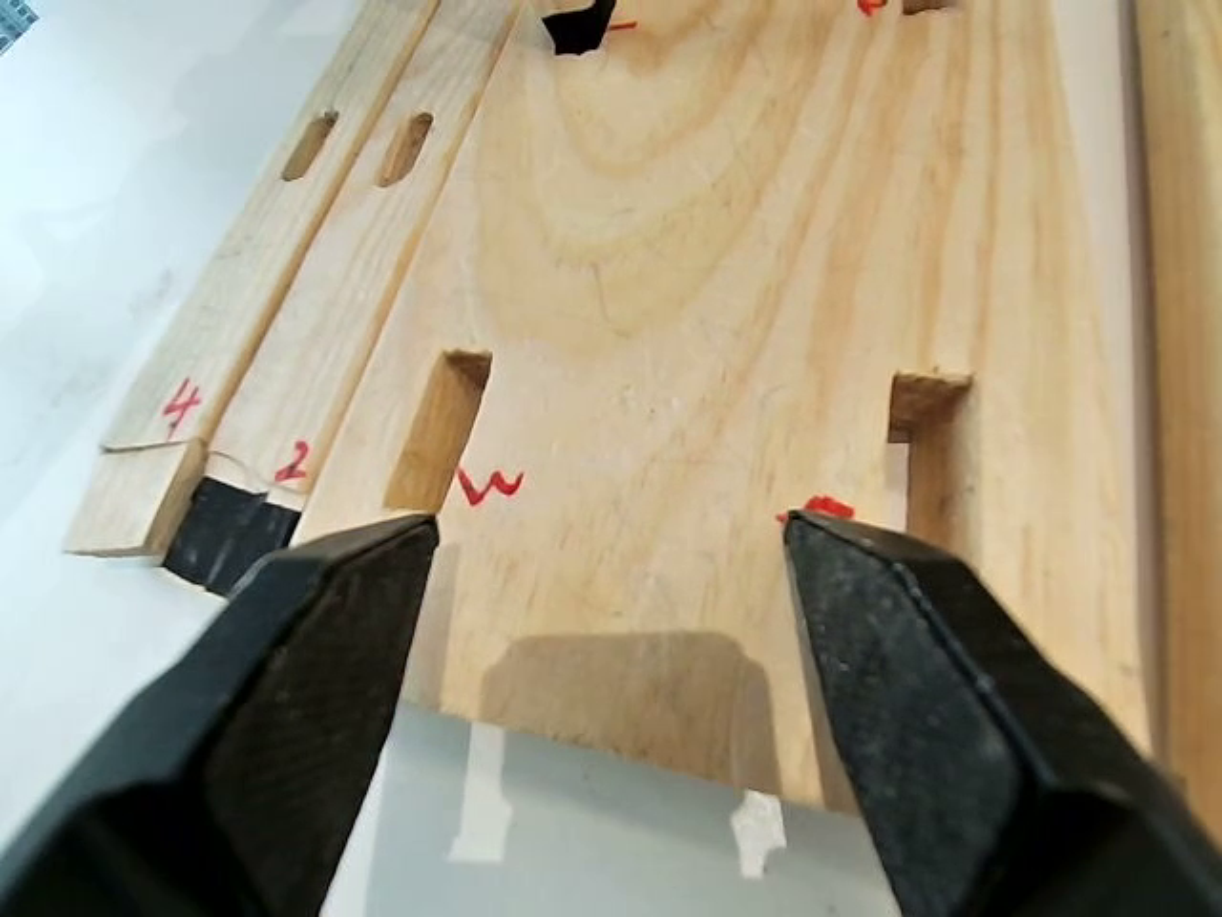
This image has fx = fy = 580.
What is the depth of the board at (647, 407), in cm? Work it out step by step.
Actual size ~ 15.4 cm
Opposite edges: (341, 427), (1109, 378)
Apparent size = sqrt((1109 - 341)**2 + (427 - 378)**2) = 770 px
Distance from the camera = focal length * actual size / apparent size = 580 * 15.4 / 770 = 11.6 cm
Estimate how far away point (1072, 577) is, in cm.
9.1
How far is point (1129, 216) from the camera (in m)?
0.130
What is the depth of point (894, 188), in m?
0.121
